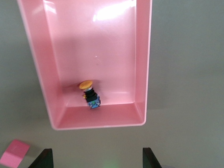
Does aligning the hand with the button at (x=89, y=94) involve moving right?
no

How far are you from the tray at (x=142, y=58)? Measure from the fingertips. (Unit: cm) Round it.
26 centimeters, roughly.

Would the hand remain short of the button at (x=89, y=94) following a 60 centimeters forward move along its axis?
no

